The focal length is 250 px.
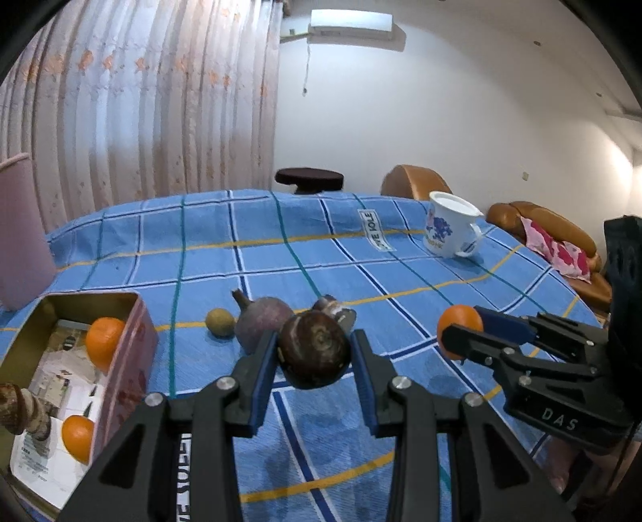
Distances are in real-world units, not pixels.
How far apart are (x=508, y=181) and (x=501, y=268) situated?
2777 millimetres

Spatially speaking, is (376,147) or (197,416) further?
(376,147)

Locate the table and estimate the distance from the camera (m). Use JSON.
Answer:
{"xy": [281, 256], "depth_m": 0.334}

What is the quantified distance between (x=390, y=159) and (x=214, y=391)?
258.7 centimetres

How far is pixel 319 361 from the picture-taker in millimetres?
105

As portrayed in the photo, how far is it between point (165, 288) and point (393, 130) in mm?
2513

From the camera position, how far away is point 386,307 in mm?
258

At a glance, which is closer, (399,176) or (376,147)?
(399,176)

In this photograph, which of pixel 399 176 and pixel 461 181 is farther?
pixel 461 181

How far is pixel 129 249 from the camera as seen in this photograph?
297mm

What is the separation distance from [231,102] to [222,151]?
1.336 ft

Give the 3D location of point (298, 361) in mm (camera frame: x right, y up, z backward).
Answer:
(-7, -38, -104)

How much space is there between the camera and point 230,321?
0.202 meters

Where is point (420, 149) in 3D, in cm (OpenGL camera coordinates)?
(108.1, 127.2, -209.9)

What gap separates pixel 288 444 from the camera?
12.9 cm

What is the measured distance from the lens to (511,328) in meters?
0.131

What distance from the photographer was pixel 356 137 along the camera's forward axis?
2166mm

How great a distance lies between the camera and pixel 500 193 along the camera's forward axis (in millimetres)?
2115
